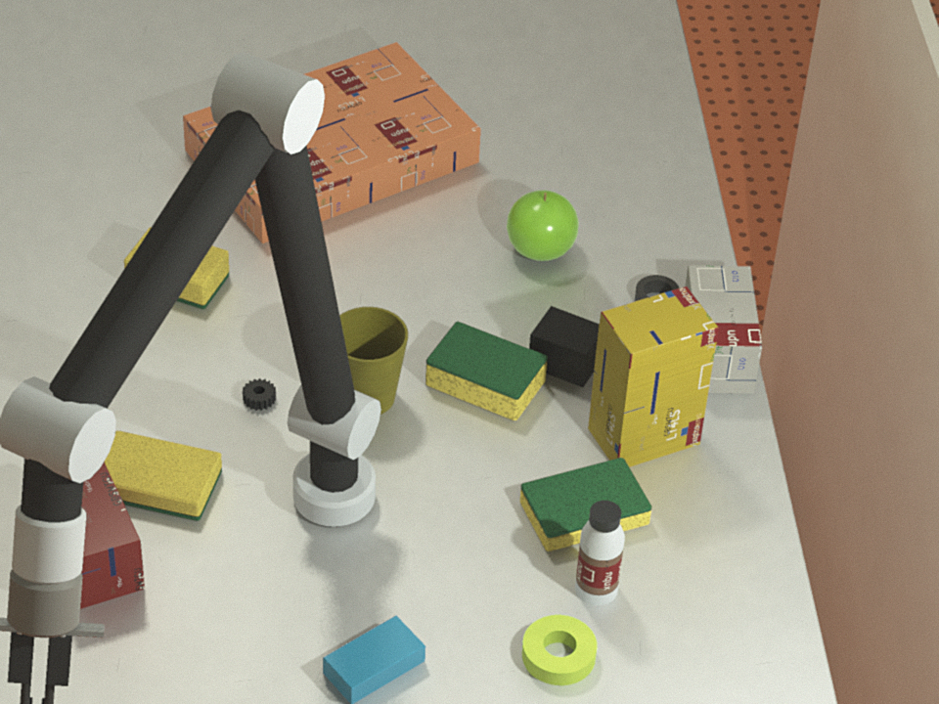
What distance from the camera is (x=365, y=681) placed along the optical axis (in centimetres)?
217.3

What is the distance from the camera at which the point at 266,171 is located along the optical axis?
6.342 ft

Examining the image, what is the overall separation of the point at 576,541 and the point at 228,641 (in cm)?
36.2

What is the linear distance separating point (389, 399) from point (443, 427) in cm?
6.4

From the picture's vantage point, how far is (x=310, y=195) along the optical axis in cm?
197.9

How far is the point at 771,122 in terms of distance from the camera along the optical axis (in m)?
3.962

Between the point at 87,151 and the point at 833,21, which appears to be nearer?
the point at 87,151

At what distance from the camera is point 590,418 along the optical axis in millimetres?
2435

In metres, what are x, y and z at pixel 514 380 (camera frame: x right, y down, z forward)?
(0.047, 0.030, 2.443)

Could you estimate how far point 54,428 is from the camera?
181.9cm

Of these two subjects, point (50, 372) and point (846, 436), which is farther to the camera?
point (846, 436)

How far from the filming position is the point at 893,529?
9.140 feet

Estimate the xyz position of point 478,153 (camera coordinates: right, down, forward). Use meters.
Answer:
(0.011, -0.234, 2.742)

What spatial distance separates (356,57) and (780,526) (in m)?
0.822

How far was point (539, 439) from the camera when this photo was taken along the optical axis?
243.7 centimetres

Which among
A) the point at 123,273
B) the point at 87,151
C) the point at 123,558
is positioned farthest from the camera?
the point at 87,151

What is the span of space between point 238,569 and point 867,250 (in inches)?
38.84
